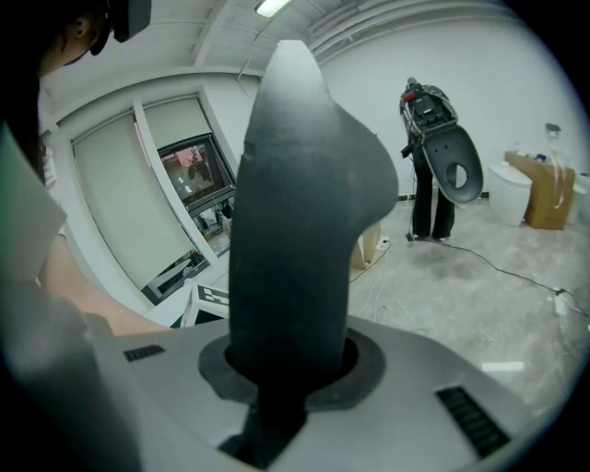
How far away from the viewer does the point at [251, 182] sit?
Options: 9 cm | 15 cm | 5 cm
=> 5 cm
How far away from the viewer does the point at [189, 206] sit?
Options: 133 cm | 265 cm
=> 133 cm
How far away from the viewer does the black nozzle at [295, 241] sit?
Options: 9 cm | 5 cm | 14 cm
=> 5 cm
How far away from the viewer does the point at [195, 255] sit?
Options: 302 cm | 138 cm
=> 138 cm
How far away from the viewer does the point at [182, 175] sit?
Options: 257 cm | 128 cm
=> 128 cm
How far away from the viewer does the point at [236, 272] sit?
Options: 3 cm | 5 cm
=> 5 cm
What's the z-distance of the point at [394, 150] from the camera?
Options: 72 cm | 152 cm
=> 152 cm
